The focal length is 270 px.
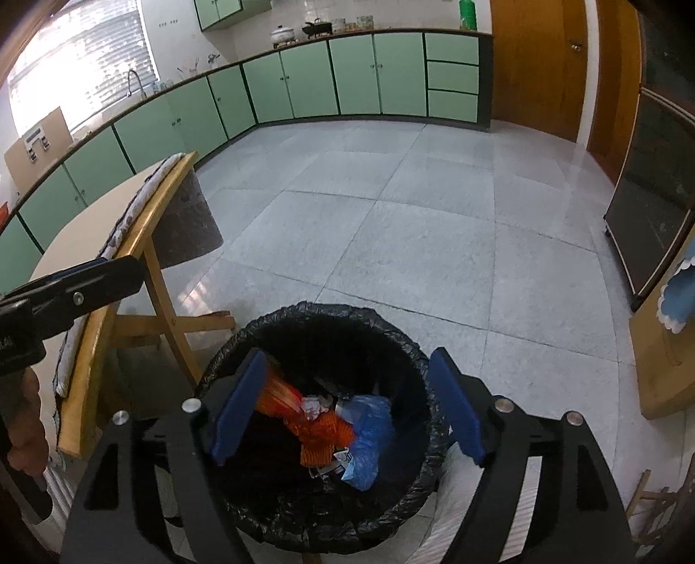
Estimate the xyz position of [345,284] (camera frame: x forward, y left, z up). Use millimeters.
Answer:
(803, 5, -7)

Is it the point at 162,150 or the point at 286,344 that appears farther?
the point at 162,150

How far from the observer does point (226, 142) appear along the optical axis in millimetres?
1994

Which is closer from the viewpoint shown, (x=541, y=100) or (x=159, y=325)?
(x=159, y=325)

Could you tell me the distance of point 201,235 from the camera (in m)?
0.618

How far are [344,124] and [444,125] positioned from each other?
766 millimetres

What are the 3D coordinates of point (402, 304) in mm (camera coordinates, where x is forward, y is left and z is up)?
(725, -152, -62)

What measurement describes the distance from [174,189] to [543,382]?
883 millimetres

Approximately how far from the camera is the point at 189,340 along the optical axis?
2.457 ft

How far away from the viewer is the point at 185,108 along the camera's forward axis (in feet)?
4.850

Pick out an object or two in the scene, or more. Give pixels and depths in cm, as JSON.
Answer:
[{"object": "blue plastic bag", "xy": [367, 440], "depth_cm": 36.0}]

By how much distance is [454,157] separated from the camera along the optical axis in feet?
4.152

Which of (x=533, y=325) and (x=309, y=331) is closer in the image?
(x=309, y=331)

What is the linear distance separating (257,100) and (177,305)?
7.101 feet

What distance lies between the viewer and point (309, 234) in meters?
0.987

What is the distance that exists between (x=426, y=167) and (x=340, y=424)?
3.915 ft

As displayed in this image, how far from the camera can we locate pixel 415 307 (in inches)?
28.10

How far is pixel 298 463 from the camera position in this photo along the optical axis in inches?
16.46
